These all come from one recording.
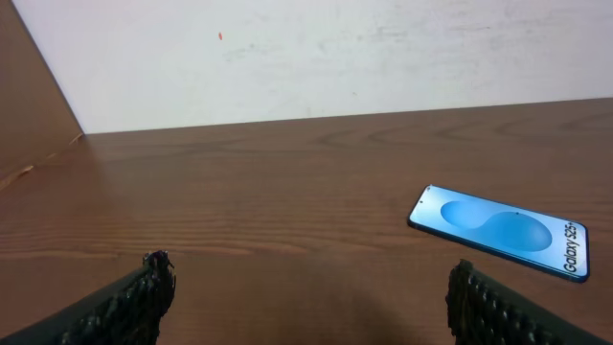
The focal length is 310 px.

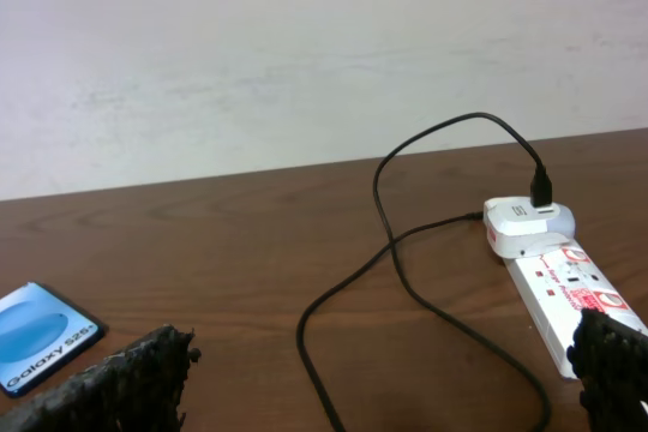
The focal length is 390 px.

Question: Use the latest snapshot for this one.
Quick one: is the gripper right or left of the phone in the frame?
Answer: Right

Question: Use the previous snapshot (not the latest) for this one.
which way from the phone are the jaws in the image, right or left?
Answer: Left

